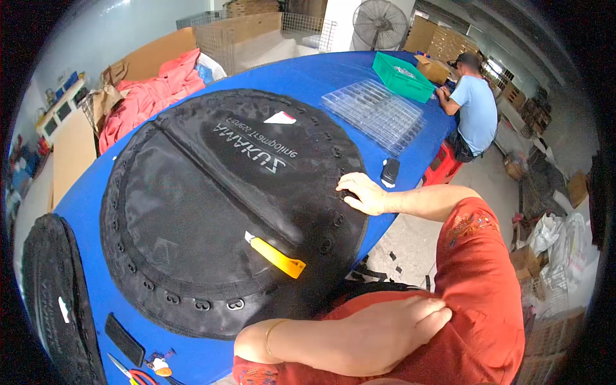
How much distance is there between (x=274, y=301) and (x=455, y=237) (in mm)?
376

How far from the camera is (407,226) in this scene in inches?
51.97

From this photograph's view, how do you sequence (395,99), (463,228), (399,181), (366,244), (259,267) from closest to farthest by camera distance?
(463,228) → (259,267) → (366,244) → (399,181) → (395,99)

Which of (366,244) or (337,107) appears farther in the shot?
(337,107)

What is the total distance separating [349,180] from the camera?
52.3 cm

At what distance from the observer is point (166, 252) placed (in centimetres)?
38.5

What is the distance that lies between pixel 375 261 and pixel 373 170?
2.666 ft

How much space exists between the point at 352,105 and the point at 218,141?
0.518 m

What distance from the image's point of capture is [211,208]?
17.83 inches

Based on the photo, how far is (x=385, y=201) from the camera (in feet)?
1.601

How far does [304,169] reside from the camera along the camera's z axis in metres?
0.555

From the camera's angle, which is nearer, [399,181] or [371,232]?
[371,232]

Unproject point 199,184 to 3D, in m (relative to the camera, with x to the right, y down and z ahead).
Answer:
(-0.288, -0.045, 0.481)

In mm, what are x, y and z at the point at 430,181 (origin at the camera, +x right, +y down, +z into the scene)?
(1106, -170, 1480)

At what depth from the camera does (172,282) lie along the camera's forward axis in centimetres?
35.3

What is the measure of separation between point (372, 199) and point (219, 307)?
1.506ft

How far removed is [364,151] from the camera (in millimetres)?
607

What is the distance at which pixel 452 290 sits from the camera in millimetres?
158

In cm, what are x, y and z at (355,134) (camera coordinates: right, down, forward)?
(17.3, -22.9, 63.5)

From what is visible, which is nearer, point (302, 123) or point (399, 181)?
point (399, 181)

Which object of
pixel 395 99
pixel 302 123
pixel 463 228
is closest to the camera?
pixel 463 228

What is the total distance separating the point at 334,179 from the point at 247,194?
244 mm

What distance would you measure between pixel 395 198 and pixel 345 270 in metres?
0.217
